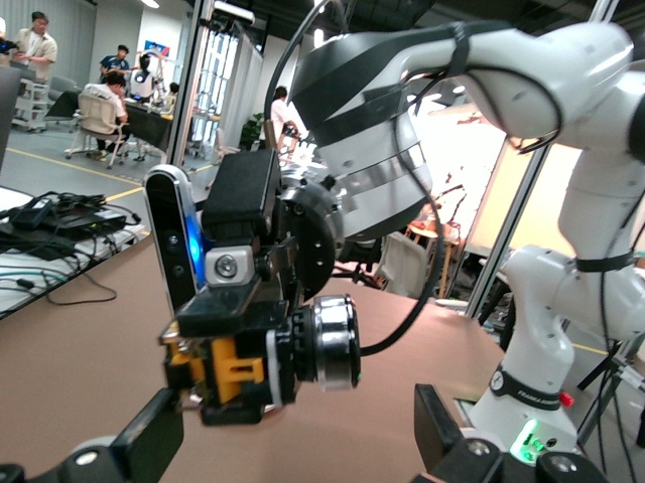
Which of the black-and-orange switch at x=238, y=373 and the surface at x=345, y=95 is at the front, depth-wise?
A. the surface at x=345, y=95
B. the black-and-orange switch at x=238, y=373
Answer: B
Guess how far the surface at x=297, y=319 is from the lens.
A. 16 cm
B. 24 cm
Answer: A
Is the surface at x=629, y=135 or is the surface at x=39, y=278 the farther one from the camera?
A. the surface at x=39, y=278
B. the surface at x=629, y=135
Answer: A
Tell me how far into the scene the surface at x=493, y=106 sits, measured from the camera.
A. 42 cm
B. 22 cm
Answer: A
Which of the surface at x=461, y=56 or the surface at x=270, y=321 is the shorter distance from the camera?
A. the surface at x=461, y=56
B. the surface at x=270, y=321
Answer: B
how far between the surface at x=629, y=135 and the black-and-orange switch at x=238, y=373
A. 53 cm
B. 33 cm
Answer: A
